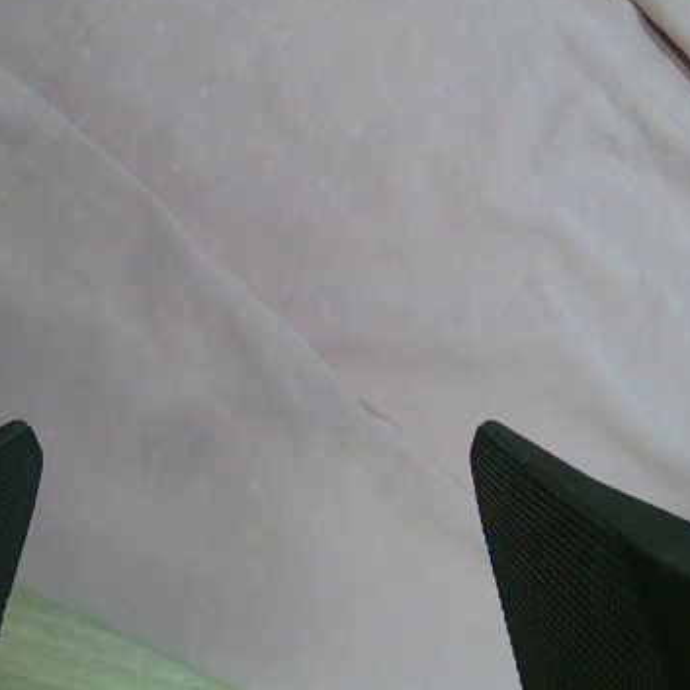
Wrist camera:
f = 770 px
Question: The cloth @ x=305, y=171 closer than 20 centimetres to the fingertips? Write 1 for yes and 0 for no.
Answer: 1

